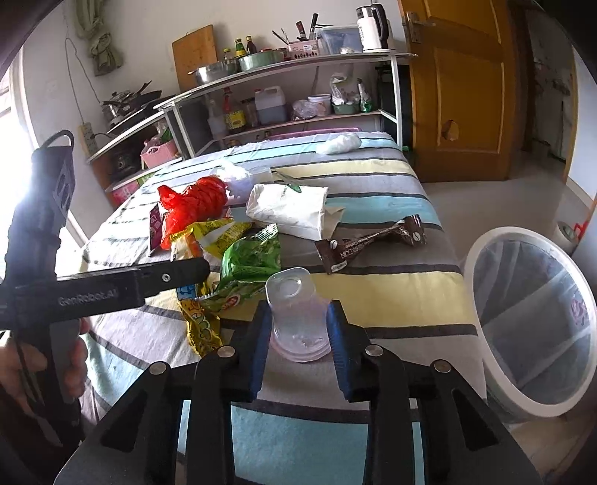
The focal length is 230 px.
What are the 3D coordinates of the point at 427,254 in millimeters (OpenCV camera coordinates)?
(104, 2, 162)

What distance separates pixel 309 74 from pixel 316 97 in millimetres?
198

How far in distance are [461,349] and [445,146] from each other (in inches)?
51.01

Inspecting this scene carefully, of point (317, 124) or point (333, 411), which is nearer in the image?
point (333, 411)

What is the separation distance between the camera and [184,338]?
14.9cm

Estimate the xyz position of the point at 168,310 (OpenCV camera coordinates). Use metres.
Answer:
(-0.111, 0.051, 0.172)

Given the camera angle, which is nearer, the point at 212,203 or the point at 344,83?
the point at 212,203

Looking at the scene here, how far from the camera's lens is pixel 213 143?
1.201 meters

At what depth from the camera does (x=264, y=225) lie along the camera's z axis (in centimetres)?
21.6

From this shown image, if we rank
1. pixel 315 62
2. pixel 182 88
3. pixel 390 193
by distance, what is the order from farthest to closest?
pixel 182 88 → pixel 315 62 → pixel 390 193

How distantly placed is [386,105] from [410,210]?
117.0cm

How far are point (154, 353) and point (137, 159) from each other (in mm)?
1373

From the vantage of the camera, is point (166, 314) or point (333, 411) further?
point (166, 314)

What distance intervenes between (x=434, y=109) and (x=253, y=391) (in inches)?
51.73

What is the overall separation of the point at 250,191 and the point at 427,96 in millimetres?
1132

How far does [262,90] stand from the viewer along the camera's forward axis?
1028 mm

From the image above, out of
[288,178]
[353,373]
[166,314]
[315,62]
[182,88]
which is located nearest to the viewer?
[353,373]

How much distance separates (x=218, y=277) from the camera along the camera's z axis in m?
0.190

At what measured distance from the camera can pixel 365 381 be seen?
0.066 meters

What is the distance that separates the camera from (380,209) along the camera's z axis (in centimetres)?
21.2

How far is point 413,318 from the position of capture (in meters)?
0.128

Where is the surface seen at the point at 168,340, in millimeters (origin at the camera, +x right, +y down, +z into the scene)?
(-100, 70, 150)

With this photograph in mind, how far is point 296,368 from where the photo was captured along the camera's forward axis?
0.398 feet
